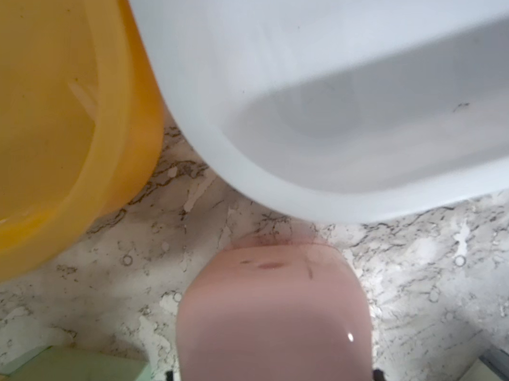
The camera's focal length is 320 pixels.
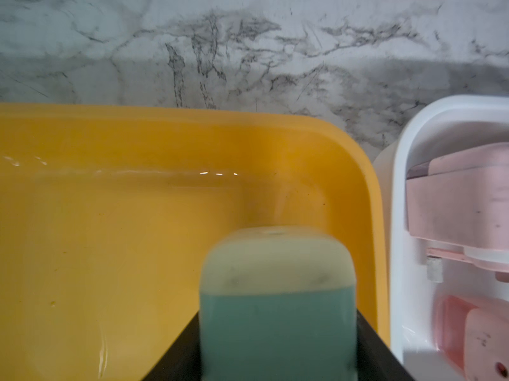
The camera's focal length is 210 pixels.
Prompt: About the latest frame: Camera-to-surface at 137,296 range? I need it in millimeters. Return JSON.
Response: {"result_mm": 186}

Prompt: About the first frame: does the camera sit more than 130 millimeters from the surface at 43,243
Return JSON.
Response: {"result": false}

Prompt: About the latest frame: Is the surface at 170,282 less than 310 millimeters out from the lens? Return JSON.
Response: {"result": true}

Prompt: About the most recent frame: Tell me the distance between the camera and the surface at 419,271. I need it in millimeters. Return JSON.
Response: {"result_mm": 181}

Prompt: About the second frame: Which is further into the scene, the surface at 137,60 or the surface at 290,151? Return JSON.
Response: {"result": "surface at 137,60"}

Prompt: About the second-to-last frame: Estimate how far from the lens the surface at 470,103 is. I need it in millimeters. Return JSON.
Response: {"result_mm": 141}

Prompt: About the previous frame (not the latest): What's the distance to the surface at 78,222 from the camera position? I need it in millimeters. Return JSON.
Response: {"result_mm": 87}

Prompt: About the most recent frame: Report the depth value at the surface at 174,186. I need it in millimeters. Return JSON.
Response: {"result_mm": 191}

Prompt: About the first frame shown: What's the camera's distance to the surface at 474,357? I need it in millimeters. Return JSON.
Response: {"result_mm": 148}

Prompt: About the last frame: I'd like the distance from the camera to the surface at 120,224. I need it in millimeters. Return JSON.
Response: {"result_mm": 190}

